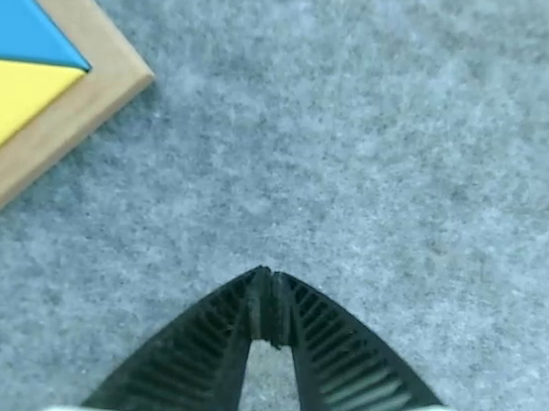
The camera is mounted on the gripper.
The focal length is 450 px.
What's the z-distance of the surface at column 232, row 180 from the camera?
approximately 13.1 centimeters

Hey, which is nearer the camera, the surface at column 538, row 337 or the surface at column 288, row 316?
the surface at column 288, row 316

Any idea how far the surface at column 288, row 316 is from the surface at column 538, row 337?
approximately 8.5 centimeters

